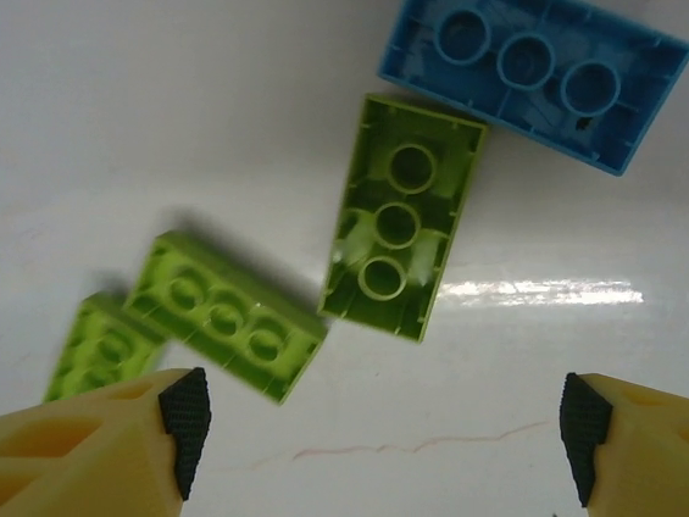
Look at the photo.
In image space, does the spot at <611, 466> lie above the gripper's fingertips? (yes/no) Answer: No.
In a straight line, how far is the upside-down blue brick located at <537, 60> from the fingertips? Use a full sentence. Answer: The gap between the jaw tips and the upside-down blue brick located at <537, 60> is about 8.3cm.
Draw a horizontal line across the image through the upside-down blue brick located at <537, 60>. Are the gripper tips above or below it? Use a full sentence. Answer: The gripper tips appear below the upside-down blue brick located at <537, 60> in the image.
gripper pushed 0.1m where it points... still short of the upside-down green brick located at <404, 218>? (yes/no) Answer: no
